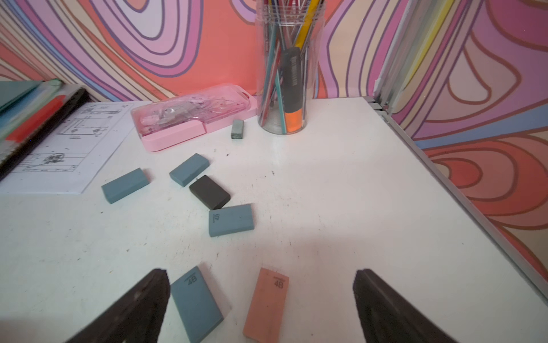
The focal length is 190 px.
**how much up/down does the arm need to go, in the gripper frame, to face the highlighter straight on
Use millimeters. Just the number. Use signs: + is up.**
75

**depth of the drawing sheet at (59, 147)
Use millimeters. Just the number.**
283

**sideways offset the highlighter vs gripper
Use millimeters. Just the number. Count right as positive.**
31

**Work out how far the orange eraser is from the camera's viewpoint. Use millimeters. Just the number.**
154

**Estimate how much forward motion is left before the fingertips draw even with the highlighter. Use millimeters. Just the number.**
229

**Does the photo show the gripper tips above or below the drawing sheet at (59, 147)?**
below

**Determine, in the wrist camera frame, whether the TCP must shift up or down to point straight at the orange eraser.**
down

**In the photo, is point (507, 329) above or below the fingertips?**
below

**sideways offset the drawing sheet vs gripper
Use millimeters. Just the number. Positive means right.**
-311

